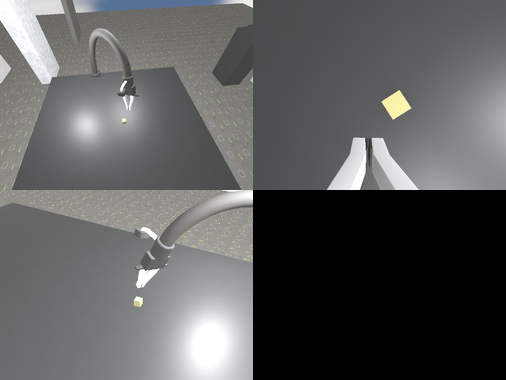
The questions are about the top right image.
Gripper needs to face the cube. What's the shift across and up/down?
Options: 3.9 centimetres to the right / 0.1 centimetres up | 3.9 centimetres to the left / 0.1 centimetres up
3.9 centimetres to the right / 0.1 centimetres up
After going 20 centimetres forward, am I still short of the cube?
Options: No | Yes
No
